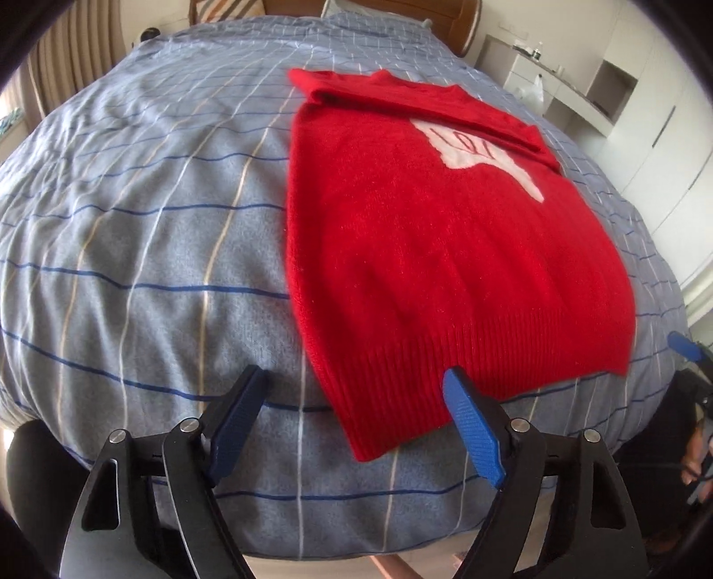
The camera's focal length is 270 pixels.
Report the depth value at the bed located at (147, 232). Roughly is fine.
From the viewpoint of this photo, the bed located at (147, 232) is 123 mm away.
Farther one, point (523, 426) or point (477, 303)?
Of point (523, 426) and point (477, 303), the one sitting further away is point (477, 303).
Point (557, 380) — depth? Roughly is fine.
The estimated depth of point (557, 380) from the camera is 139 mm.
In terms of depth, which comes first from the camera: point (315, 311) or point (444, 193)?
Checking point (315, 311) against point (444, 193), the one with less depth is point (315, 311).
